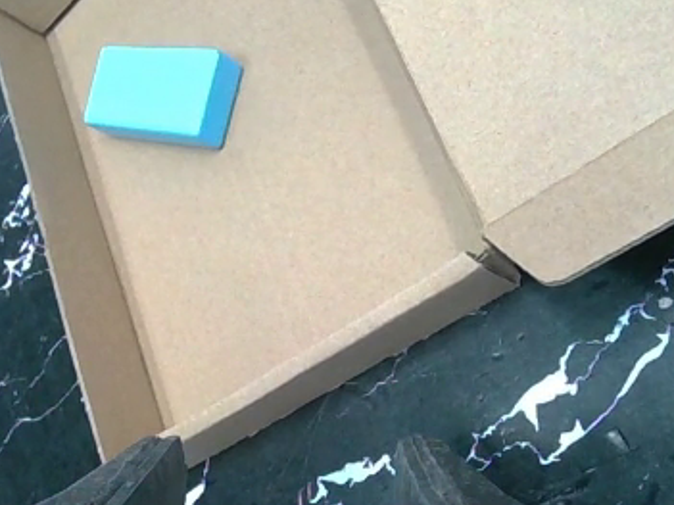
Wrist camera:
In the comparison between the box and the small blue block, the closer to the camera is the box.
